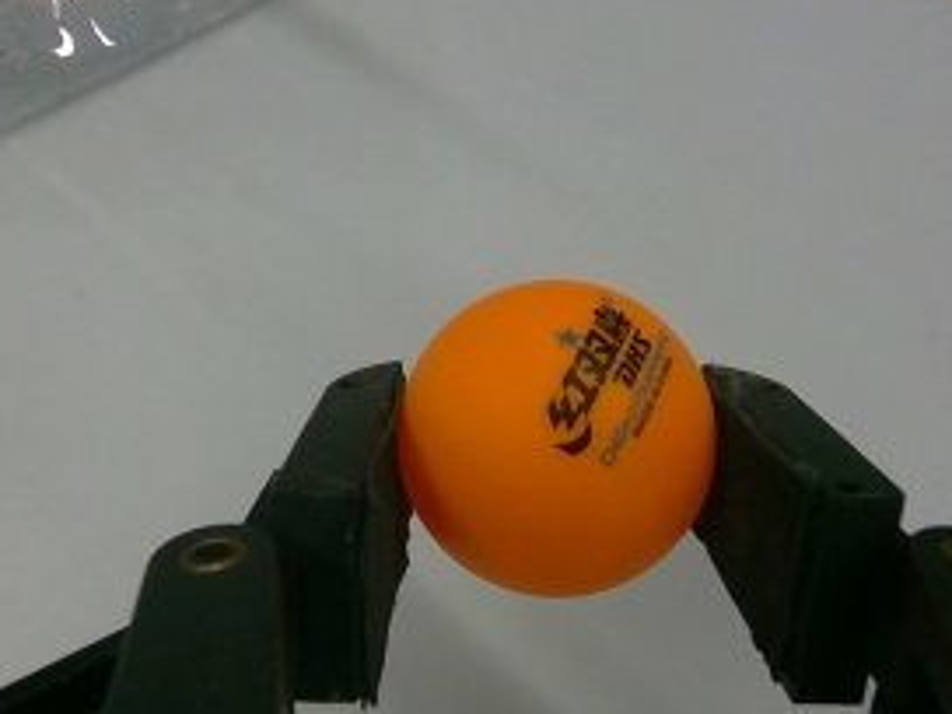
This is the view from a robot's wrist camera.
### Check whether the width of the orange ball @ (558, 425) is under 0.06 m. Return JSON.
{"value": true}

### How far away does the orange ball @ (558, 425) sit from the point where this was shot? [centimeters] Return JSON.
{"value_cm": 7.8}

